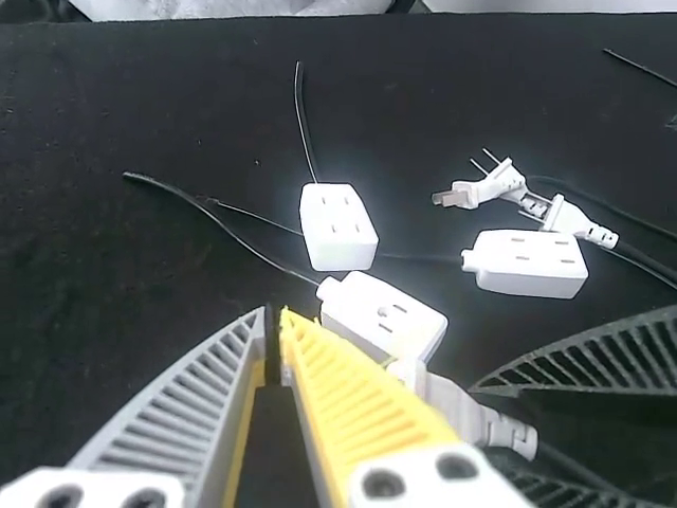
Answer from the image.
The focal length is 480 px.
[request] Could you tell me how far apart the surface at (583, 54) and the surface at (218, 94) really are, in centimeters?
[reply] about 30.9 centimeters
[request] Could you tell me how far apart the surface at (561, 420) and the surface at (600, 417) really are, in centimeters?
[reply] about 0.9 centimeters
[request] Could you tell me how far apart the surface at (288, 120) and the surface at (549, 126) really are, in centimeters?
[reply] about 18.1 centimeters
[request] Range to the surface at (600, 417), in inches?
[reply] about 4.6 inches
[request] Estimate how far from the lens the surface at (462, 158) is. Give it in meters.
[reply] about 0.304 meters
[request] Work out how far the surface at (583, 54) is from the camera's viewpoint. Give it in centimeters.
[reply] about 40.9 centimeters
